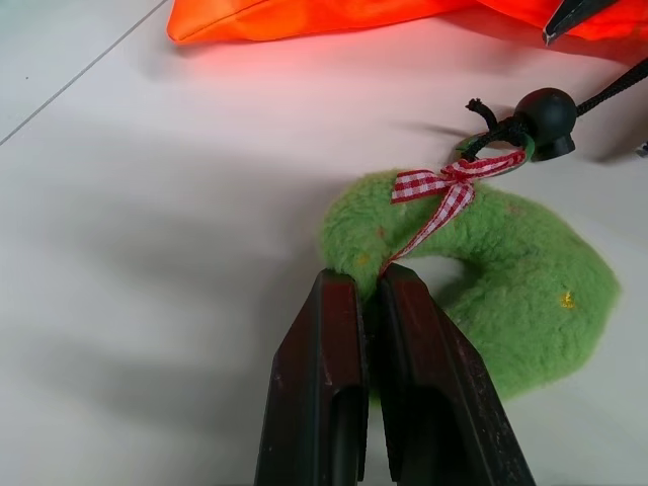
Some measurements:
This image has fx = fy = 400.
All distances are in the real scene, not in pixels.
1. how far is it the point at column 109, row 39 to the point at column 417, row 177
16.0 centimeters.
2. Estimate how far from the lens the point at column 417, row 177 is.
10.2 centimeters.
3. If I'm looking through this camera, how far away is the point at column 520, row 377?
8.6 centimeters.
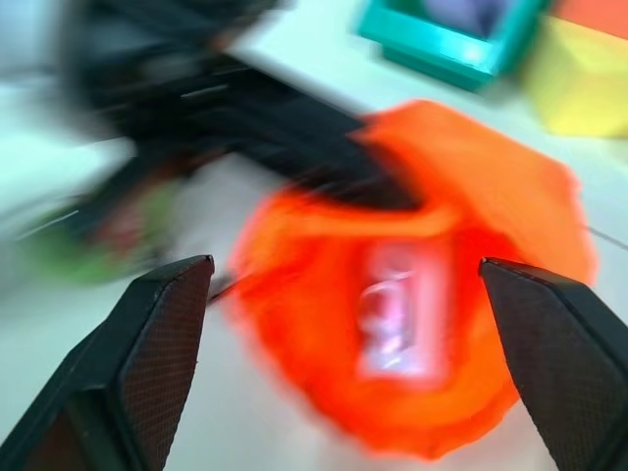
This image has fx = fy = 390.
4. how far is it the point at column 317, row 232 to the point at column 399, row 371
6.0 centimeters.
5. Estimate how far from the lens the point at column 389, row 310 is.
14.7 centimeters.
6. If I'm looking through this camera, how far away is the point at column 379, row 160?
12.2 centimeters.
